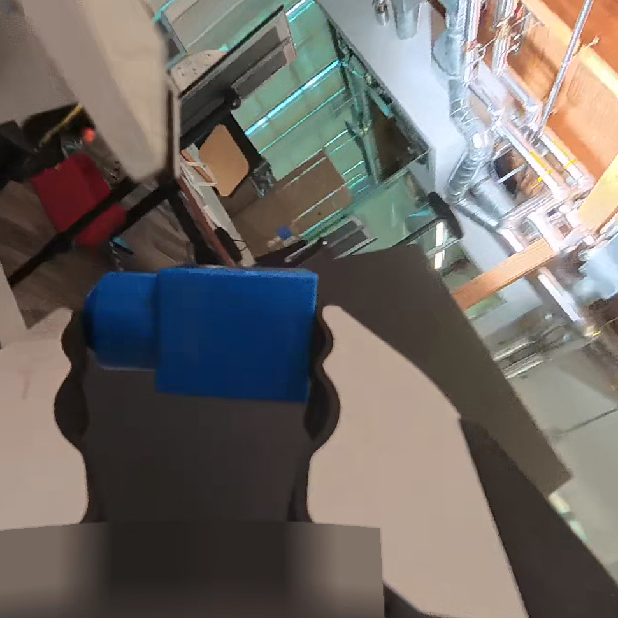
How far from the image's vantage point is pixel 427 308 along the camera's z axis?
1.909ft

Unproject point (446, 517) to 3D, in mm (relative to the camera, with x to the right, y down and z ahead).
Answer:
(18, 30, 76)

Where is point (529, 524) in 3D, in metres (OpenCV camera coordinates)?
(0.029, 0.031, 0.078)

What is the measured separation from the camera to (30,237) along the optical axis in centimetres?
216.6

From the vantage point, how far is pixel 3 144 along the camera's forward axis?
1.15 metres

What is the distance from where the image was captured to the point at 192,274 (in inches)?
4.66

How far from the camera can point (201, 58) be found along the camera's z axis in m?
2.62

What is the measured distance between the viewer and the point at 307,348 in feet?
0.40

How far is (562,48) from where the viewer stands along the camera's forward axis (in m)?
4.86

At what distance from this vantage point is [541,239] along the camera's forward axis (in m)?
5.06

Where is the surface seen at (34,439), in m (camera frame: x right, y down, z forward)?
(-0.046, 0.022, 0.075)

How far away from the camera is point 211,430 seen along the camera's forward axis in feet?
1.32
